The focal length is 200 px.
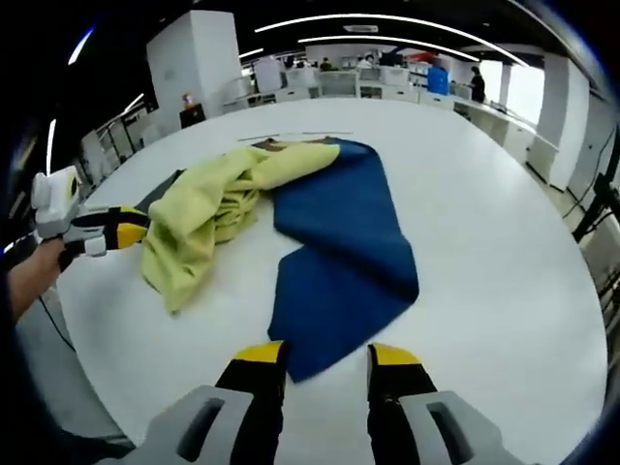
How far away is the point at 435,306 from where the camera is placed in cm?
12.9

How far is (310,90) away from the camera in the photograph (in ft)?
5.717

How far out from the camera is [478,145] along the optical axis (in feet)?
1.155

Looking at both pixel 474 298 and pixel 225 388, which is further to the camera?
pixel 474 298

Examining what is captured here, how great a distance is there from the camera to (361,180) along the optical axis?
9.27 inches

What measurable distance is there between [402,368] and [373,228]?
0.125 metres

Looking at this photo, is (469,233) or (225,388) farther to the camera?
(469,233)

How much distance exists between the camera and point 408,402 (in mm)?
53

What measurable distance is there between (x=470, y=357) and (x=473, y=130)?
711 mm

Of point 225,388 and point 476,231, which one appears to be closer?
point 225,388

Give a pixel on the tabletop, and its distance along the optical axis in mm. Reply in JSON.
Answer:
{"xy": [484, 242], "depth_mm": 161}

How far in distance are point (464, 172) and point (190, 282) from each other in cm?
38.6

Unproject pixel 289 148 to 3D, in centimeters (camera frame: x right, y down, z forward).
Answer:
(-4.0, -12.6, 23.4)

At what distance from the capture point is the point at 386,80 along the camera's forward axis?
1523 millimetres

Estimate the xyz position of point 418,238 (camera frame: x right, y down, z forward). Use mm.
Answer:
(89, -9, 173)

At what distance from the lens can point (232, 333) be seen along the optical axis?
12.9cm

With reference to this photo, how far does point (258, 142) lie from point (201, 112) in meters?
2.570

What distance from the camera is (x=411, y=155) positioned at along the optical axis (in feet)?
0.959
